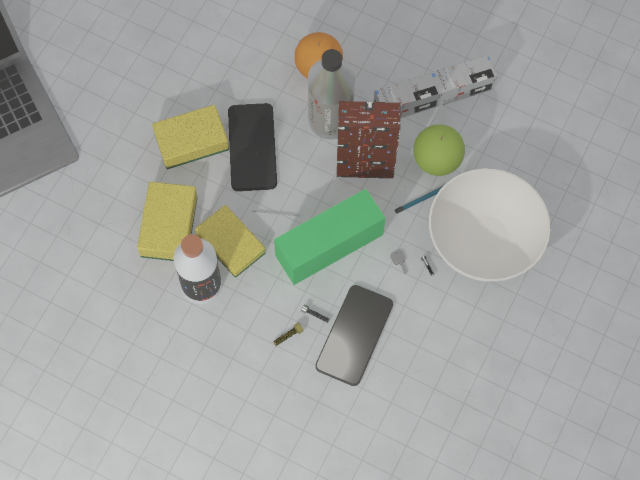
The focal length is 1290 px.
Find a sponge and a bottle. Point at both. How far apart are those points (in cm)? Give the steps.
Sponge: pixel (166, 219), depth ≈ 192.4 cm
Bottle: pixel (328, 92), depth ≈ 188.2 cm
Gap across the image ≈ 30.4 cm
Depth gap = 192.4 - 188.2 = 4.2 cm
Distance = √(gap across the image² + depth gap²) = √(30.4² + 4.2²) = 30.7 cm
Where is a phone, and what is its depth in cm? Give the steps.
Location: (354, 335)
Edge pixels: (335, 378), (373, 292)
Size in pixels = √((373 - 335)² + (378 - 292)²) = 94 px
Actual size ≈ 14.3 cm
Distance from the camera = focal length · actual size / size in pixels = 1290 · 14.3 / 94 = 196.2 cm
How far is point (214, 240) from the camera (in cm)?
192.7
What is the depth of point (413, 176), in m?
1.993
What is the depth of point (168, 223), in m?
1.922
